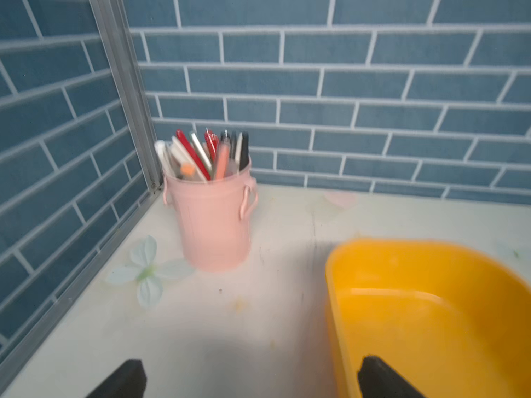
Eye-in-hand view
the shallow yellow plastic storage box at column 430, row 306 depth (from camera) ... 9 inches.
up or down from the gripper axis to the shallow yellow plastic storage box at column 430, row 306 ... Down.
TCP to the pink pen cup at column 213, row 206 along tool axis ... 6 inches.
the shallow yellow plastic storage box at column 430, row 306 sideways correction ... Right: 7 inches.
